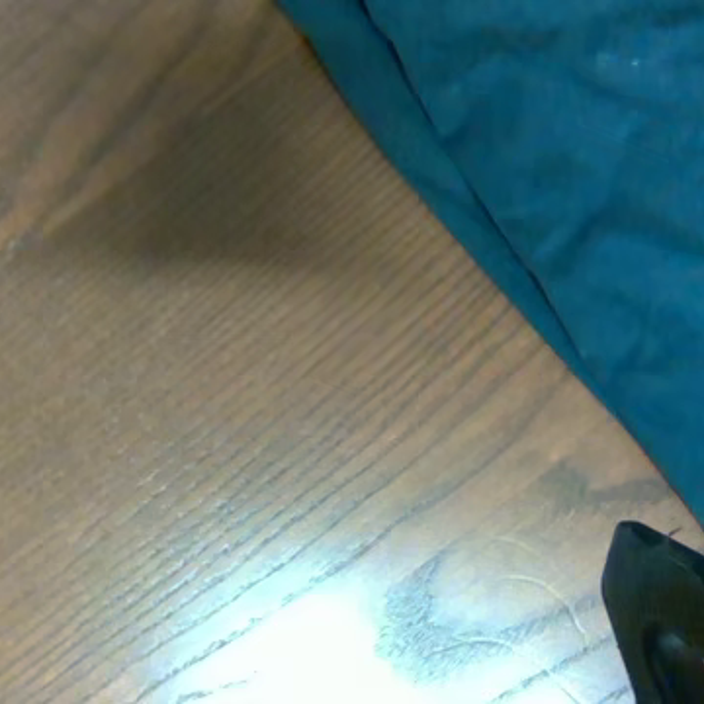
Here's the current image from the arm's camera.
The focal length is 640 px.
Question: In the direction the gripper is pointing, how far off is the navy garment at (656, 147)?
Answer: 6.6 inches

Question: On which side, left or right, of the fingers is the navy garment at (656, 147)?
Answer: right

